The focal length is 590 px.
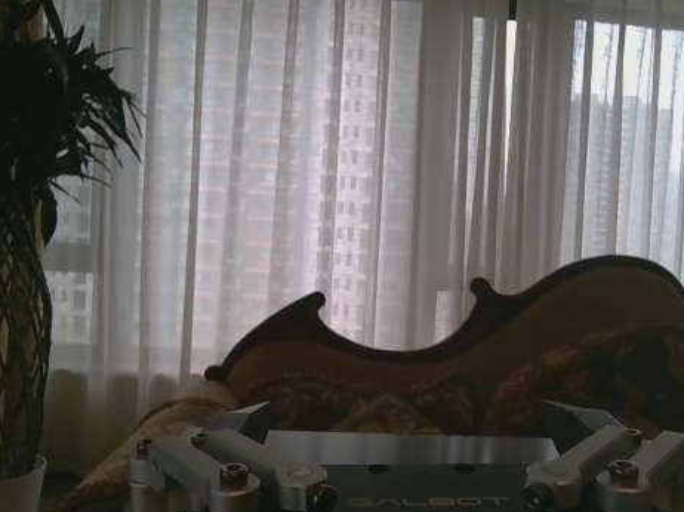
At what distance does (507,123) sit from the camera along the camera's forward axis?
8.382 feet

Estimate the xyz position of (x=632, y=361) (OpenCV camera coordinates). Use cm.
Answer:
(86.7, 31.6, 167.5)

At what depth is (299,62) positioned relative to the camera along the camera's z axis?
2.486 m

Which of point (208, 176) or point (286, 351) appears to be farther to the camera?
point (208, 176)

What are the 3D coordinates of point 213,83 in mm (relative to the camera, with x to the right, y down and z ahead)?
(-525, -708, 2465)

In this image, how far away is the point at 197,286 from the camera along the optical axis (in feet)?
8.049

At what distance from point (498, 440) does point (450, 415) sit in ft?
3.302

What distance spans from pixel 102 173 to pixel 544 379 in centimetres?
188.0

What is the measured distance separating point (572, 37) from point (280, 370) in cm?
196.0

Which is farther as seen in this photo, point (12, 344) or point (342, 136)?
point (342, 136)

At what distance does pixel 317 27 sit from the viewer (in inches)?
98.07

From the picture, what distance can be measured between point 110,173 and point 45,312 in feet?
2.688

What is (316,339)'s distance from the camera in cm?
189.2

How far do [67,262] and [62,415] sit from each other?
0.628 meters

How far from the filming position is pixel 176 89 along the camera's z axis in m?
2.459

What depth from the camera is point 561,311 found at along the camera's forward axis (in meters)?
1.906

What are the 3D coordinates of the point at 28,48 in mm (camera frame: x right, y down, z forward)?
(-807, -537, 1573)

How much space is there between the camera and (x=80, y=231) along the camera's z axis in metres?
2.442

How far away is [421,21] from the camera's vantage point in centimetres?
251.6

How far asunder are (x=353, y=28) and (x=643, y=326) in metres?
1.657

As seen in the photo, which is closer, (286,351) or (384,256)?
(286,351)
